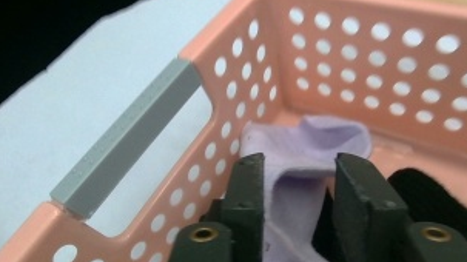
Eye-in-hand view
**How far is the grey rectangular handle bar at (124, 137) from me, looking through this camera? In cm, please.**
Roughly 13.0 cm from the viewpoint.

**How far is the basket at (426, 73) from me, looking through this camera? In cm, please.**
Roughly 16.1 cm from the viewpoint.

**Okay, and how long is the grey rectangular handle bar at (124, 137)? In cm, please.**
Roughly 7.6 cm.

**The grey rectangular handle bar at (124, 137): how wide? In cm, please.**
My estimate is 1.6 cm.

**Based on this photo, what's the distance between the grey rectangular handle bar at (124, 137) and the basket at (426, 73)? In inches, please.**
They're about 5.5 in apart.

